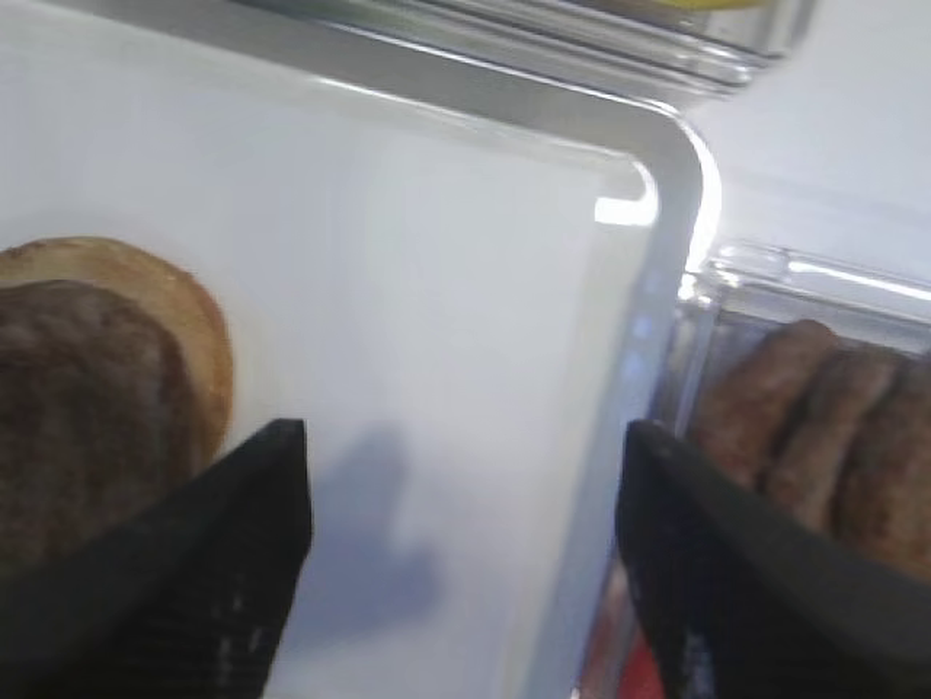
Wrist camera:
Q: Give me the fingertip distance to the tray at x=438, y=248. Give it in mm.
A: 136 millimetres
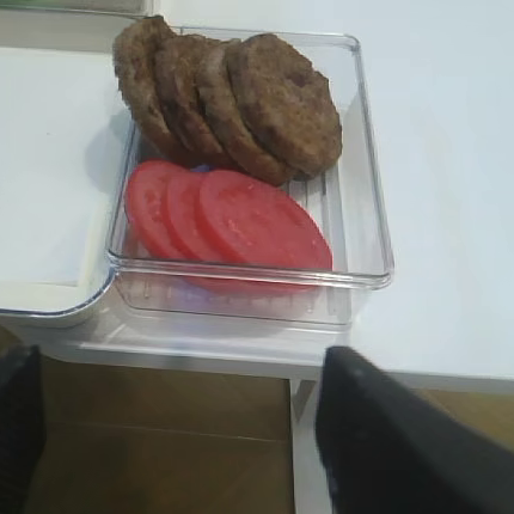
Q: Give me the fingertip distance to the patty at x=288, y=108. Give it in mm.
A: 253 millimetres
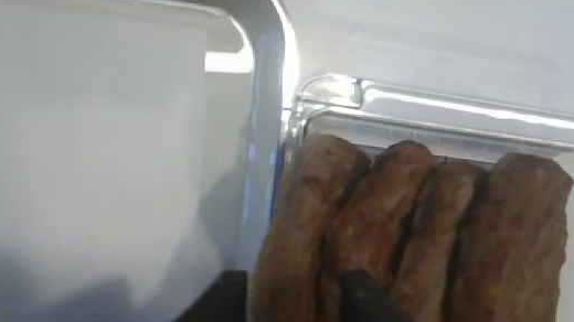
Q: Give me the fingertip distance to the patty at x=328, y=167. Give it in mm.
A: 47 millimetres
